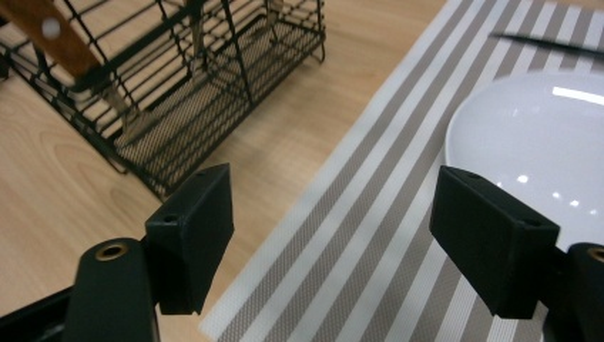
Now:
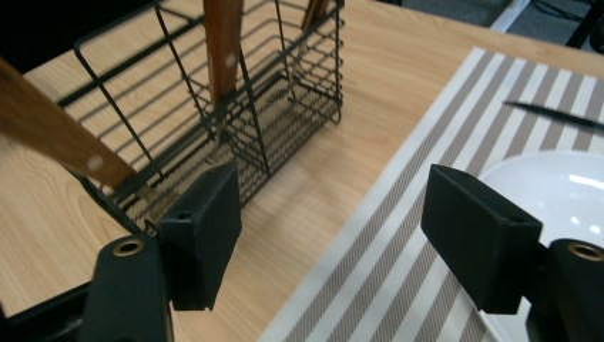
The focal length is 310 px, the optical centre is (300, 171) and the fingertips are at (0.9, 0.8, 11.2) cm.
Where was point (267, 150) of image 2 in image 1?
[250, 87]
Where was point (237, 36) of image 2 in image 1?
out of view
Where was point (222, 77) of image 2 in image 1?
out of view
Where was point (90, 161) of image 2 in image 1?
[45, 24]
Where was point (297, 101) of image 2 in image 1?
[278, 42]
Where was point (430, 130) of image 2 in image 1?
[417, 63]
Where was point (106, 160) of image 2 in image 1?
[63, 29]
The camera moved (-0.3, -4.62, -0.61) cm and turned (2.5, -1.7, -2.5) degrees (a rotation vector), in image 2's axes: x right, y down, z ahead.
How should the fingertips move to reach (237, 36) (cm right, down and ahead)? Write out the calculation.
Match in image 1: out of view, so can't triangulate
Depth by eye ≈ 13.6 cm
Right of the camera = (x - centre x) · depth / focal length = (237 - 300) · 13.6 / 310 = -2.8 cm
Down from the camera = (y - centre y) · depth / focal length = (36 - 171) · 13.6 / 310 = -5.9 cm
Offset = (right, down, depth) - fingertips = (-2.8, -5.9, 13.6) - (0.9, 0.8, 11.2) = (-3.7, -6.7, 2.4) cm
Would closing now pinch that exact spot? no
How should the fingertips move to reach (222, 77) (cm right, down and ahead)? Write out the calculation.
Match in image 1: out of view, so can't triangulate
Depth by eye ≈ 15.3 cm
Right of the camera = (x - centre x) · depth / focal length = (222 - 300) · 15.3 / 310 = -3.8 cm
Down from the camera = (y - centre y) · depth / focal length = (77 - 171) · 15.3 / 310 = -4.6 cm
Offset = (right, down, depth) - fingertips = (-3.8, -4.6, 15.3) - (0.9, 0.8, 11.2) = (-4.7, -5.4, 4.1) cm
Would closing now pinch that exact spot? no
